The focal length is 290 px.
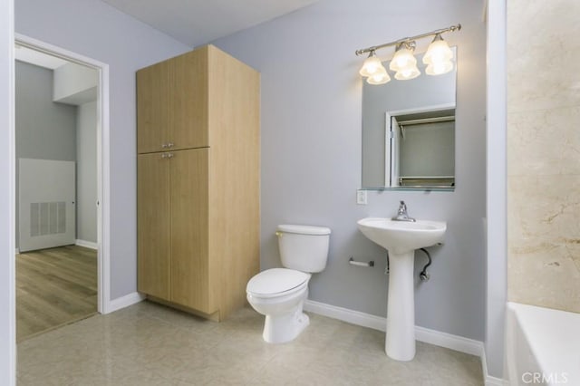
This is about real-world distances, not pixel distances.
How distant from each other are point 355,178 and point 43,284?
3.33m

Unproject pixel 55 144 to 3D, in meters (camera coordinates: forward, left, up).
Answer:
(4.70, 3.86, 0.80)

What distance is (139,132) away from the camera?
2523 millimetres

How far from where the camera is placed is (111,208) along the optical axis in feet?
7.78

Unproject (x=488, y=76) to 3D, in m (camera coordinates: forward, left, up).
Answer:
(1.43, -1.00, 0.58)

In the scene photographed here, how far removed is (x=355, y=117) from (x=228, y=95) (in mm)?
1005

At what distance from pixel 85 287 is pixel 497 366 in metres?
3.48

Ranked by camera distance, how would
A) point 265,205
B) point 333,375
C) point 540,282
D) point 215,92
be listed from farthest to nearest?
point 265,205 > point 215,92 > point 333,375 > point 540,282

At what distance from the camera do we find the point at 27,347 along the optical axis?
184 cm

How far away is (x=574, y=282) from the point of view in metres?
1.26

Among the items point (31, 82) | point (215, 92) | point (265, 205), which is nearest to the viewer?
point (215, 92)

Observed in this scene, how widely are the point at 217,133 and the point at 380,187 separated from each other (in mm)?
1272

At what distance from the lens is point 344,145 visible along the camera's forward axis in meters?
2.20

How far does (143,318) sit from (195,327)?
18.6 inches

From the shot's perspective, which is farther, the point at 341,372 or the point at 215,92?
the point at 215,92

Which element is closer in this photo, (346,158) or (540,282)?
(540,282)

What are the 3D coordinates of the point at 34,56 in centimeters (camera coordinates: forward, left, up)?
(396, 353, 189)

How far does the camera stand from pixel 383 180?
2.06 m

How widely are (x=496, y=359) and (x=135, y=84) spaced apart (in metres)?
3.19

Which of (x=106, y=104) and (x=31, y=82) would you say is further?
(x=31, y=82)

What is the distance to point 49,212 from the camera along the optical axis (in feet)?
15.1

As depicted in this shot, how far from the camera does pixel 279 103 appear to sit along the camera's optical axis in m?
2.50

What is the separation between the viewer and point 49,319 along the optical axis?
221 centimetres
